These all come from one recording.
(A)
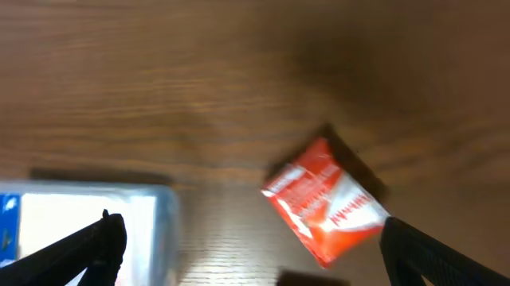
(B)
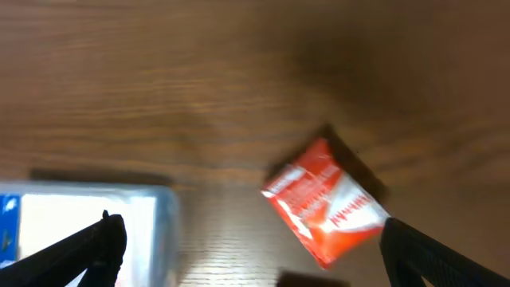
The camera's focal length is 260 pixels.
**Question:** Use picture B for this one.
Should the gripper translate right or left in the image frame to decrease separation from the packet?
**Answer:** Right

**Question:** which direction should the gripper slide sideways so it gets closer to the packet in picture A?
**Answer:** Right

